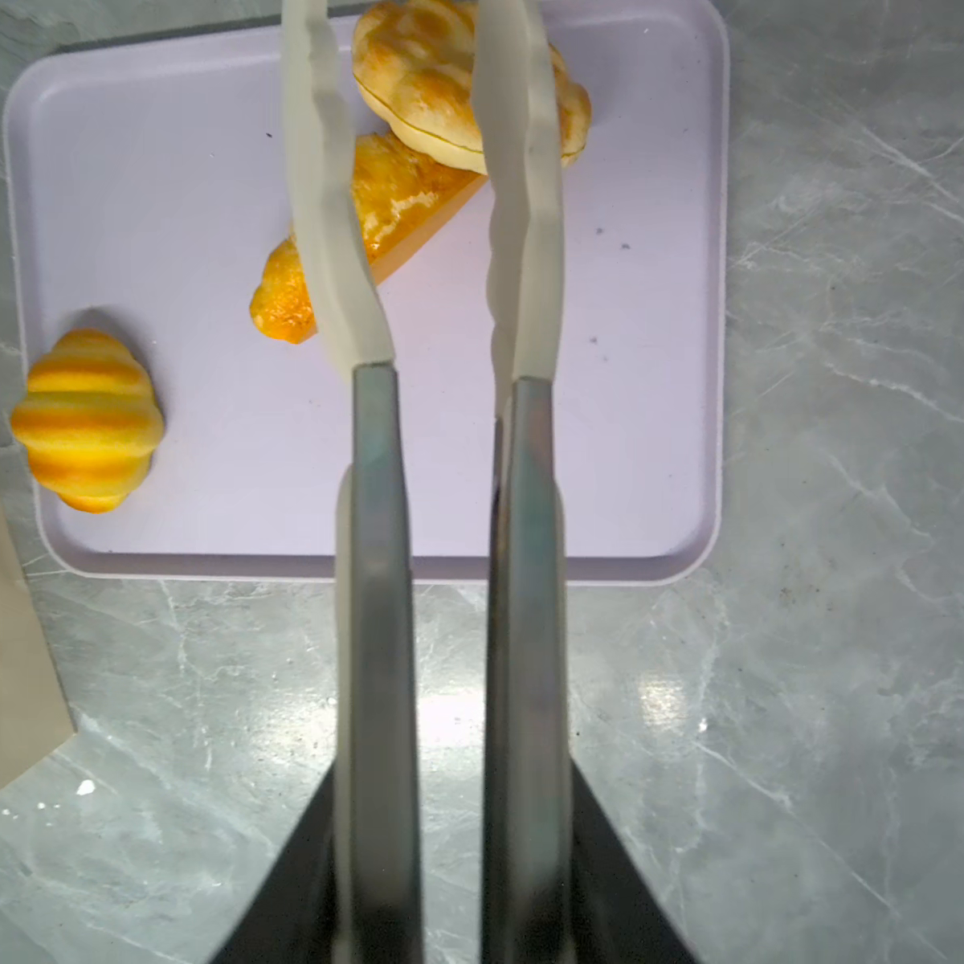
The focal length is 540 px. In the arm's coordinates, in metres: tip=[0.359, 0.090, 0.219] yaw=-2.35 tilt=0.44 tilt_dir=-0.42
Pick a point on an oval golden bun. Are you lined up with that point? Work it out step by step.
Oval golden bun: pixel (410, 51)
Where the gripper would land: (443, 774)
Offset right in the picture ≈ -0.032 m
Offset up in the picture ≈ 0.195 m
Picture right, in the arm's axes = (cos(yaw), sin(yaw)) = (cos(-2.35), sin(-2.35)) = (-0.703, -0.711)
Picture up, in the arm's axes = (-sin(yaw), cos(yaw)) = (0.711, -0.703)
Move = offset right * picture right + offset up * picture up = -0.032 * (-0.703, -0.711) + 0.195 * (0.711, -0.703) = (0.161, -0.114) m
Goal = tip + move = (0.359, 0.090) + (0.161, -0.114) = (0.520, -0.024) m
Distance to move = sqrt(0.161^2 + (-0.114)^2) = 0.197 m
Lined up (within 0.02 m)? 0.197 >= 0.02, so no
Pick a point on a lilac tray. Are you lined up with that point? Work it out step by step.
Lilac tray: pixel (143, 128)
Where the gripper would land: (443, 774)
Offset right in the picture ≈ -0.200 m
Offset up in the picture ≈ 0.217 m
Picture right, in the arm's axes = (cos(yaw), sin(yaw)) = (cos(-2.35), sin(-2.35)) = (-0.703, -0.711)
Picture up, in the arm's axes = (-sin(yaw), cos(yaw)) = (0.711, -0.703)
Move = offset right * picture right + offset up * picture up = -0.200 * (-0.703, -0.711) + 0.217 * (0.711, -0.703) = (0.295, -0.010) m
Goal = tip + move = (0.359, 0.090) + (0.295, -0.010) = (0.654, 0.080) m
Distance to move = sqrt(0.295^2 + (-0.010)^2) = 0.295 m
Lined up (within 0.02 m)? 0.295 >= 0.02, so no
